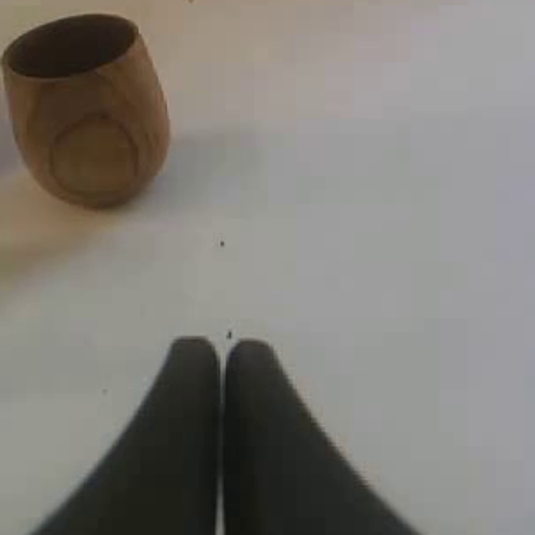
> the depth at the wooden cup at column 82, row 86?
The camera is 41.6 centimeters from the wooden cup at column 82, row 86.
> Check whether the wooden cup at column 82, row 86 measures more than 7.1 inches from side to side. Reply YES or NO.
NO
